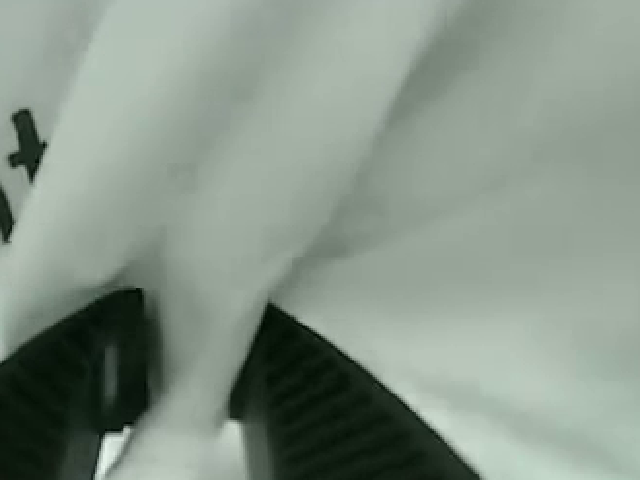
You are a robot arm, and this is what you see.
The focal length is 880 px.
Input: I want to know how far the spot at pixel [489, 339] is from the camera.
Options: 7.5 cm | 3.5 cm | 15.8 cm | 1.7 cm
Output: 15.8 cm
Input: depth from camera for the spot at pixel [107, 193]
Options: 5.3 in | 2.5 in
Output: 5.3 in
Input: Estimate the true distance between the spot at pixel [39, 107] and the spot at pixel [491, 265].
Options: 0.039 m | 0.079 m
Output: 0.079 m
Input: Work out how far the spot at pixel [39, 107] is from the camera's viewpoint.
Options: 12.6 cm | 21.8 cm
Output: 12.6 cm
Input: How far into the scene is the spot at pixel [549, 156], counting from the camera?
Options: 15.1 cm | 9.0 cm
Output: 15.1 cm
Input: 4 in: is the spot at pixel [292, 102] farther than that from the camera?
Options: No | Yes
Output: Yes
